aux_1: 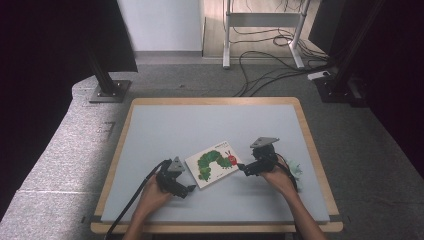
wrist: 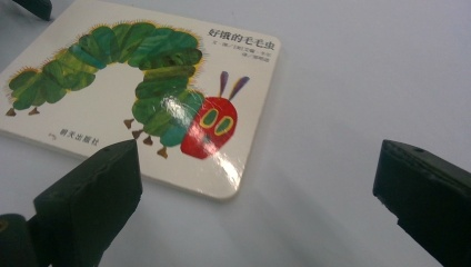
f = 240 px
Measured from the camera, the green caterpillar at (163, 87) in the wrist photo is 6.3 inches away.
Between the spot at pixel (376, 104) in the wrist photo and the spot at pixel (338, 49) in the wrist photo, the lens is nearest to the spot at pixel (376, 104) in the wrist photo.
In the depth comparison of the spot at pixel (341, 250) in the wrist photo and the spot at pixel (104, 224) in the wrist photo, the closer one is the spot at pixel (104, 224) in the wrist photo.
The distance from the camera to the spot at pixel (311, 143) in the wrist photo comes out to 6.0 inches.
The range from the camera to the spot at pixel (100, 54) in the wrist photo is 6.8 inches.
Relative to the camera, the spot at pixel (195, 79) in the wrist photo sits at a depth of 6.4 inches.
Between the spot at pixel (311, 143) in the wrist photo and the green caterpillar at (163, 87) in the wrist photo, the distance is 4.0 inches.
